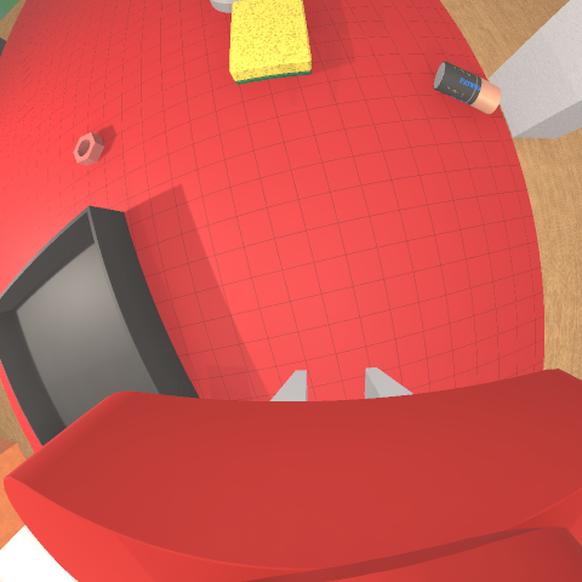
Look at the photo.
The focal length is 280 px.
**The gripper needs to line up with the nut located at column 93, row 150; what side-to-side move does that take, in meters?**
left by 0.242

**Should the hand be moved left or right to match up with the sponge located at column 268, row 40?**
left

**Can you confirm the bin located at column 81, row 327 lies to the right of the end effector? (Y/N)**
N.

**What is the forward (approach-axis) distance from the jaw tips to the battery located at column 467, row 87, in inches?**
3.5

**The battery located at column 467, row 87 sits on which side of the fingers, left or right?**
right

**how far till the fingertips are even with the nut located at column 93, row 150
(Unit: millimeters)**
115

